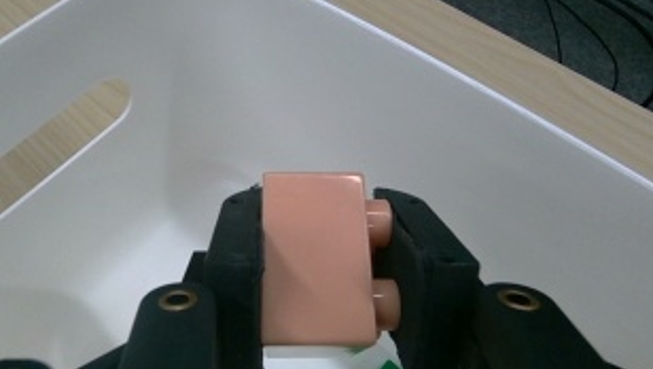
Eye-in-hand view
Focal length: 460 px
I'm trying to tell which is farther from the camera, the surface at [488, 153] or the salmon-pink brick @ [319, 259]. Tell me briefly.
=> Looks like the surface at [488, 153].
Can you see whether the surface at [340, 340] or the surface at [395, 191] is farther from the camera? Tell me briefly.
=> Looks like the surface at [395, 191].
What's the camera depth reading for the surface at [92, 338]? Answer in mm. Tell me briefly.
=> 230 mm or so.
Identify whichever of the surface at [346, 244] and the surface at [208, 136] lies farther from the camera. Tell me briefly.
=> The surface at [208, 136] is more distant.
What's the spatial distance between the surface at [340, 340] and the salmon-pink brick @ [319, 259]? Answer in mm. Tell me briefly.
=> My estimate is 15 mm.
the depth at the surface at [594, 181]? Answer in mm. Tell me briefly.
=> The camera is 138 mm from the surface at [594, 181].
